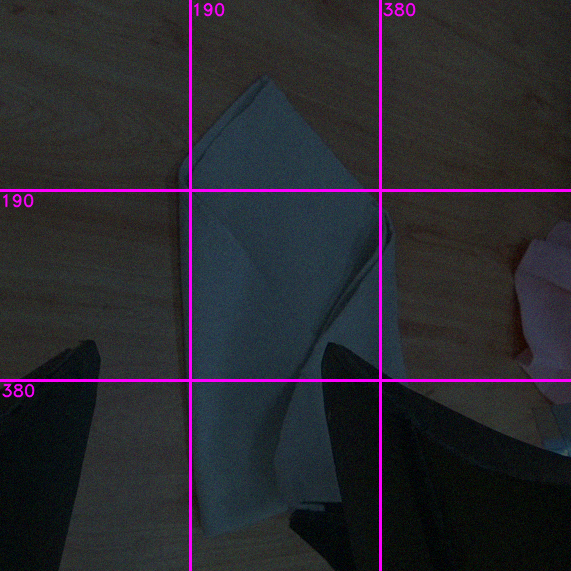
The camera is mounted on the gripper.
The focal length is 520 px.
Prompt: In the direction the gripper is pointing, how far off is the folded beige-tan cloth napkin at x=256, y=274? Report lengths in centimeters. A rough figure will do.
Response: 19

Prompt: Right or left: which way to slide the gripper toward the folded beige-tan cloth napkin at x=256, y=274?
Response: right

